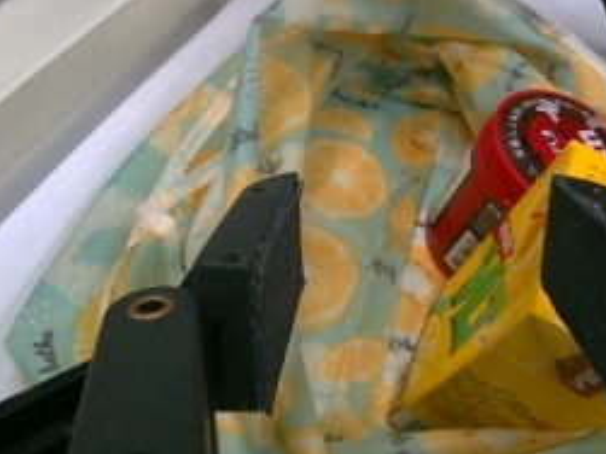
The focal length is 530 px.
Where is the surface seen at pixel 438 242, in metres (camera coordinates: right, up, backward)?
(0.061, -0.007, -0.231)

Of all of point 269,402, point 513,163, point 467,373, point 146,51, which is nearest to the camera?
point 269,402

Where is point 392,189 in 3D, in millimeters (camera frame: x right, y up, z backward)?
(45, 19, -256)

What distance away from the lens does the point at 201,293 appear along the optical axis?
7.7cm

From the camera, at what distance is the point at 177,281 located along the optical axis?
0.183 m

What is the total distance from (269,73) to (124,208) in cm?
7.5

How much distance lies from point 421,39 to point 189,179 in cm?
13.5

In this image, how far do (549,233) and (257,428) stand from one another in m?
0.086

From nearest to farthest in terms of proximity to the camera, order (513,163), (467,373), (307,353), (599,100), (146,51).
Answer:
(467,373) → (513,163) → (307,353) → (599,100) → (146,51)

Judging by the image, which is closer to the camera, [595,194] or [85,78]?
[595,194]

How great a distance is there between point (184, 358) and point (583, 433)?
126 mm

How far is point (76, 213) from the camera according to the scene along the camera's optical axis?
22.6 centimetres

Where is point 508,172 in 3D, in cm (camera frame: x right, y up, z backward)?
(7.4, 2.0, -18.0)

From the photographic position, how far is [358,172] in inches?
10.19

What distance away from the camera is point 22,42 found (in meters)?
0.265

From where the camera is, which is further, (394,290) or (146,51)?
(146,51)

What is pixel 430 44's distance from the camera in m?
0.256

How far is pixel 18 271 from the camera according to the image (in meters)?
0.210

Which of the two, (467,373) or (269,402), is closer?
(269,402)

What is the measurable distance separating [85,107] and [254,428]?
0.592 ft

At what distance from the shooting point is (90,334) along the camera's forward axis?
0.181 m

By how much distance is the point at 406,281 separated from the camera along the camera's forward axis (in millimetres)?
231
